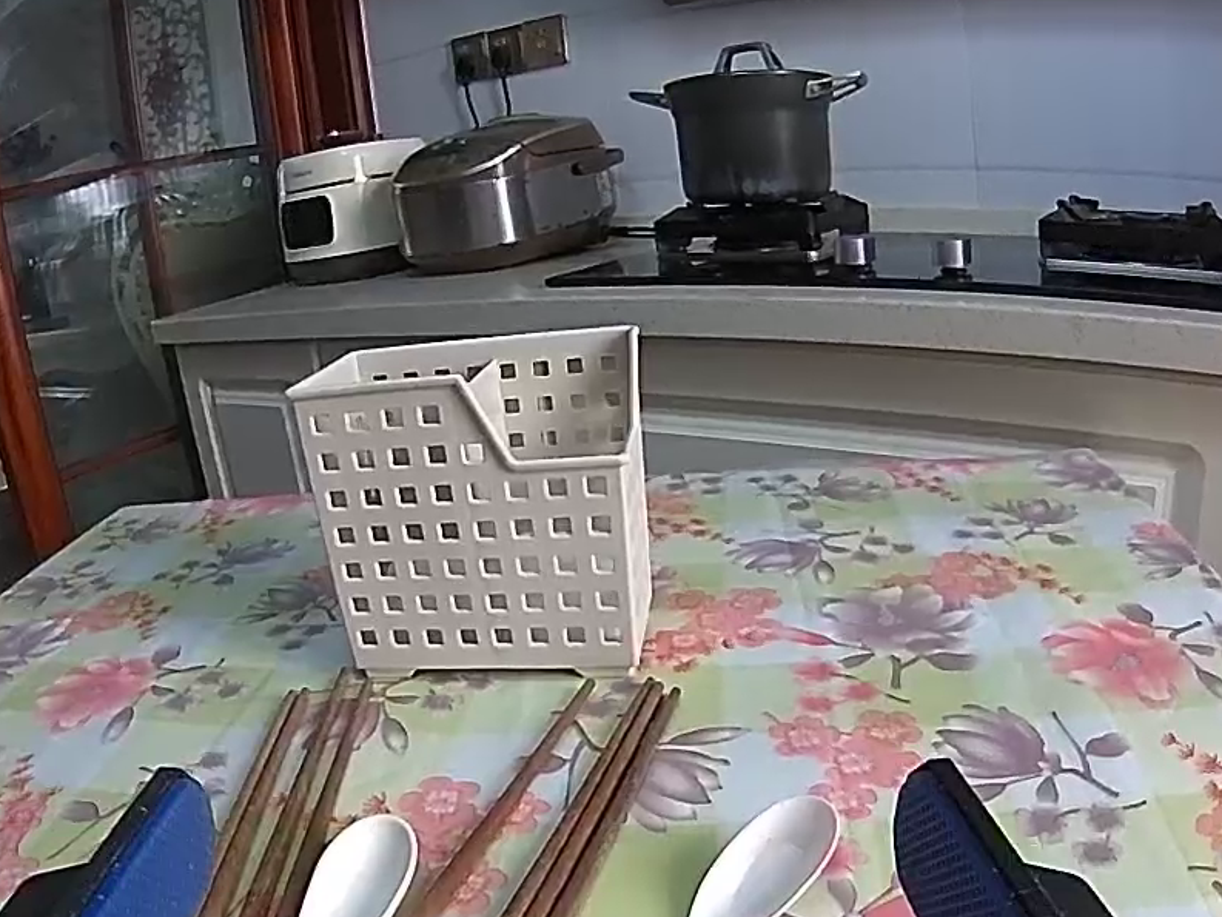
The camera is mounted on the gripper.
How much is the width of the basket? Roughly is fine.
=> Around 15 centimeters.
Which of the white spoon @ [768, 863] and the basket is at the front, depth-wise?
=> The white spoon.
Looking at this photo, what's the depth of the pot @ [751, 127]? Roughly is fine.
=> Around 100 centimeters.
